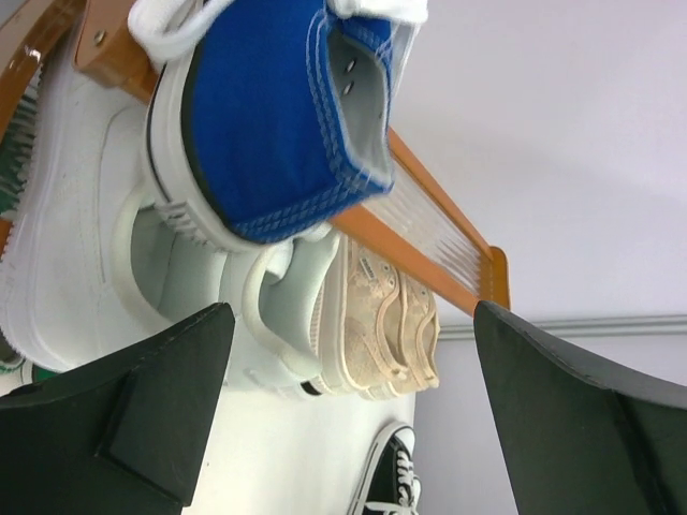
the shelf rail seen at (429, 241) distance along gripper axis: 170mm
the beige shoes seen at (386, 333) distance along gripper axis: 127mm
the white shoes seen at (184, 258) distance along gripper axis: 69mm
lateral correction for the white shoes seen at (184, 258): left
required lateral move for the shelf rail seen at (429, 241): right
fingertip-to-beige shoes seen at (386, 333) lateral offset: right 35mm
